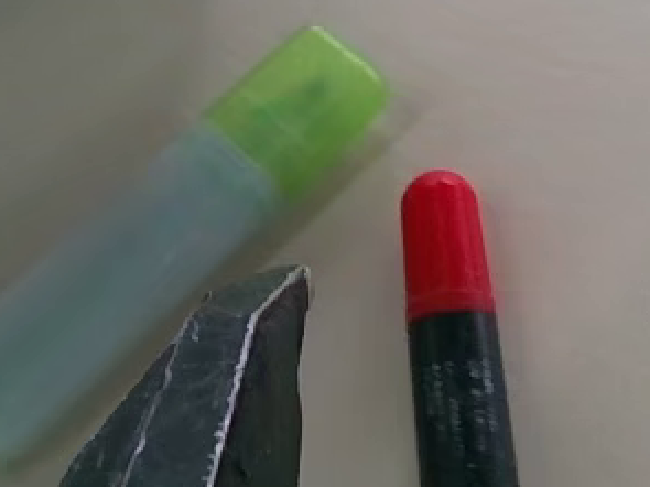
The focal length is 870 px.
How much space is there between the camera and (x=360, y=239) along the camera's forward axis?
0.550ft

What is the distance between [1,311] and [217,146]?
0.051 metres

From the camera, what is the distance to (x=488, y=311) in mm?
156

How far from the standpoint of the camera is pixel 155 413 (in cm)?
7.0

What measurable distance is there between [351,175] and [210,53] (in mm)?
42

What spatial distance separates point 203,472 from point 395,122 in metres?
0.120

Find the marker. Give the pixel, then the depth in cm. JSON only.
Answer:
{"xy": [463, 404], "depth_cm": 14.9}

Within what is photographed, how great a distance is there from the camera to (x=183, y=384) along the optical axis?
7.3cm

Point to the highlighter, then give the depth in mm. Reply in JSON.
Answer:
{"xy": [146, 256], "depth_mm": 170}

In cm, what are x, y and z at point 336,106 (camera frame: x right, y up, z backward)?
(0.2, 2.8, -17.6)

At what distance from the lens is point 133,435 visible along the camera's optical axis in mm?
69

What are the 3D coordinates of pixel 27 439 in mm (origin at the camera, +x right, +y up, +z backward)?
(-52, -35, -162)

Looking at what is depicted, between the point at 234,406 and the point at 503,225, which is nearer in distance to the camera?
the point at 234,406

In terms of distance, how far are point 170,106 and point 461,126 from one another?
5.9cm

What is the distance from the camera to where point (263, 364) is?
7.8 centimetres

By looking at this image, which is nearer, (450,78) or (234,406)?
(234,406)

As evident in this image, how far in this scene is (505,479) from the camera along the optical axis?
0.474ft

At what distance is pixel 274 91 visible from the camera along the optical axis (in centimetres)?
17.8
